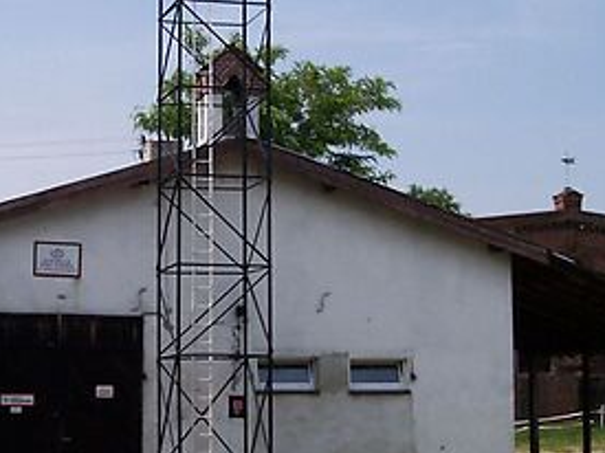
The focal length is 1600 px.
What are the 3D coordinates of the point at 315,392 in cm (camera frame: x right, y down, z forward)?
(18, 239, 2325)

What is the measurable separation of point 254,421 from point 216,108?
15.2 feet

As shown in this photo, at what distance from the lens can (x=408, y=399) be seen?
2366 cm

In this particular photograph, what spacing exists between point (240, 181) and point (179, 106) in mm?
1889

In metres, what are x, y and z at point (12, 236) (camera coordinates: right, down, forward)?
(-4.00, 0.14, 21.86)

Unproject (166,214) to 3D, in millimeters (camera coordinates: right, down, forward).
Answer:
(-1936, -171, 22642)

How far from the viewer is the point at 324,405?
23292 millimetres

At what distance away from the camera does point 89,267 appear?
22206mm

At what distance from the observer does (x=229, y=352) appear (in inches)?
895

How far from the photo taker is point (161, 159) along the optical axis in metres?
22.3

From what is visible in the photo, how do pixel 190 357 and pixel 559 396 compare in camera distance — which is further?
pixel 559 396

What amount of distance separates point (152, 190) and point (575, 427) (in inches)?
1237

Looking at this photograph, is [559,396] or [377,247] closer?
[377,247]

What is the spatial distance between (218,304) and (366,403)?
2686mm

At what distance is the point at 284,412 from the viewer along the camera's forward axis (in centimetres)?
2309

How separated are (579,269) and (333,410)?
424 centimetres

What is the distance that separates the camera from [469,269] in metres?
24.2

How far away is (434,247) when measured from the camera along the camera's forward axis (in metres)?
24.0

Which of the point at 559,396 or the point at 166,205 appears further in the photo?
the point at 559,396

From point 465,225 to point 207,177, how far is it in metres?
3.91

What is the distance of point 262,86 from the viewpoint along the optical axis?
80.4ft
